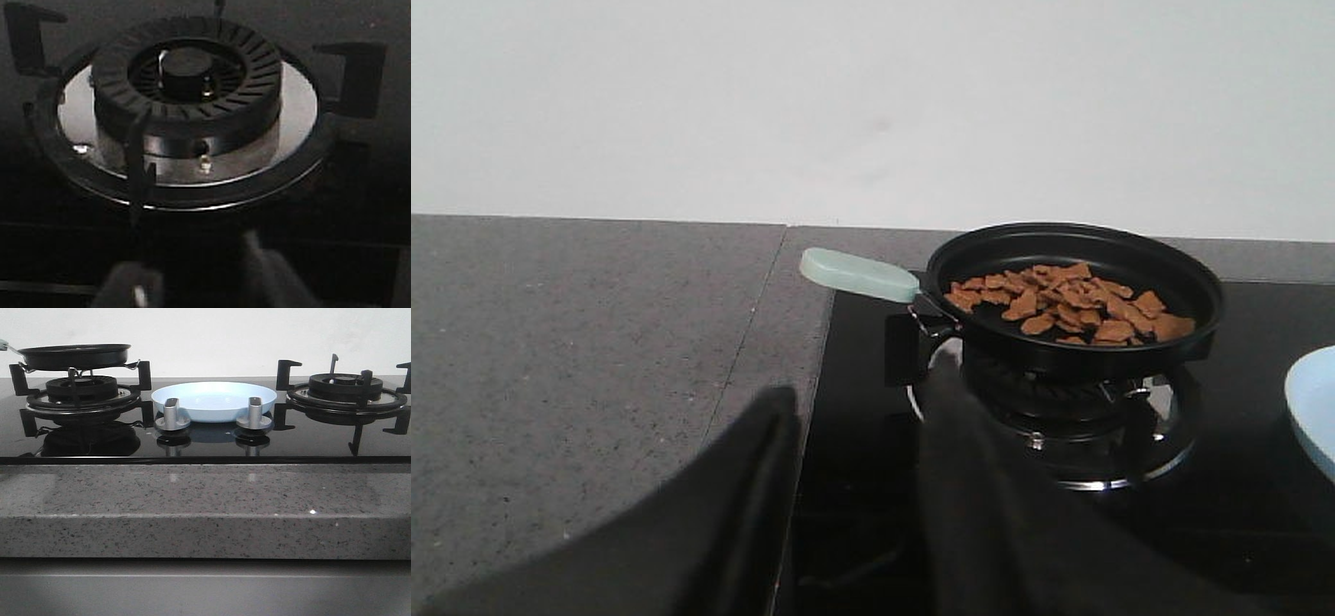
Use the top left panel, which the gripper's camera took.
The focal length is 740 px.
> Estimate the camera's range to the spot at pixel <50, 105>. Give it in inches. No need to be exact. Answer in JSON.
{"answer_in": 17}
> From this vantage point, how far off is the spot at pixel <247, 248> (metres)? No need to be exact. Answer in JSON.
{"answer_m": 0.36}
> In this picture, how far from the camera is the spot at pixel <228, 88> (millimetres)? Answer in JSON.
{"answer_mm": 419}
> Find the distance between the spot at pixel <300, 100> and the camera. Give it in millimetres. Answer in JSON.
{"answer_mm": 442}
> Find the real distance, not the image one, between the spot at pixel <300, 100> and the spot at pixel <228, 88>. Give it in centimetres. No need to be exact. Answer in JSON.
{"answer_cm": 5}
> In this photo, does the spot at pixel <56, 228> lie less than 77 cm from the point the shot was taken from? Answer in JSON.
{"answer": true}
